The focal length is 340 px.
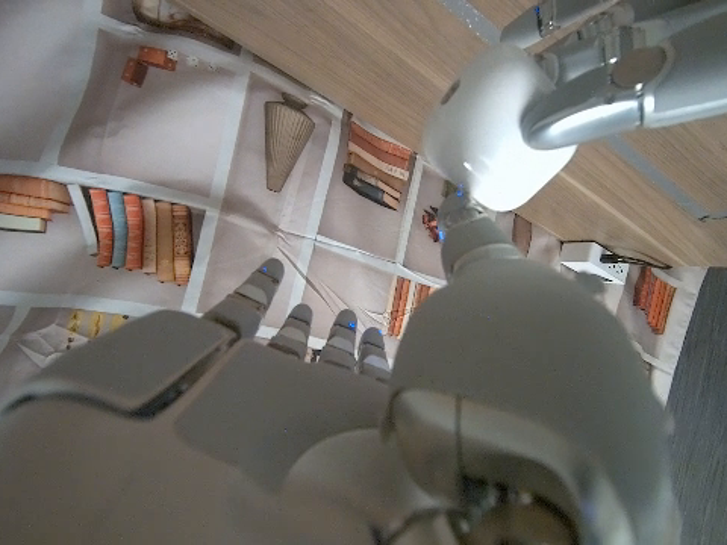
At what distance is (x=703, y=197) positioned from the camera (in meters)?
0.462

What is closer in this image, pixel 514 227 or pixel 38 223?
pixel 38 223

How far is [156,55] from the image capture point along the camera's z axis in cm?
46.5

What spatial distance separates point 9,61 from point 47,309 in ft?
0.922

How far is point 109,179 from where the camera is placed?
0.454 meters

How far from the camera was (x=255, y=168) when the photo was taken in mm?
523

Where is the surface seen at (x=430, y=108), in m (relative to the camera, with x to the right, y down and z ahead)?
(0.096, -0.214, 0.483)

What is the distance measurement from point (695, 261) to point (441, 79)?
0.622 m

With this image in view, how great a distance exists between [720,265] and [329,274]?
0.724 m

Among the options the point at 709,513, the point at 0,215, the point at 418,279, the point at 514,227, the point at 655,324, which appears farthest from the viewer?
the point at 709,513

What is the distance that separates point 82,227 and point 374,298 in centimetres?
42.7

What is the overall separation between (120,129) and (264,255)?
23.2 centimetres

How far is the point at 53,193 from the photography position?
428mm

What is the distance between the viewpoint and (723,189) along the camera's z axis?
436 mm

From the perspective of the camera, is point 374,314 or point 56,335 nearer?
point 56,335

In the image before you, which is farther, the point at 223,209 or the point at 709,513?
the point at 709,513

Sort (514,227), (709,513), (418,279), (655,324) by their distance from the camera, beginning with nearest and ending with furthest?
(418,279) < (514,227) < (655,324) < (709,513)

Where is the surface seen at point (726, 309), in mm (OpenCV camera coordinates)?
(1590, 152, 1454)

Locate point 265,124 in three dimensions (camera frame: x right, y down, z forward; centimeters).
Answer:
(-14.7, -20.4, 51.6)

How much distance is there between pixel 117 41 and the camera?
0.458 m

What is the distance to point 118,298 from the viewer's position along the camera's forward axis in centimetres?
44.3

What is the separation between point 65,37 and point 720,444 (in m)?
2.274

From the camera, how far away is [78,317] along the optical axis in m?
0.427
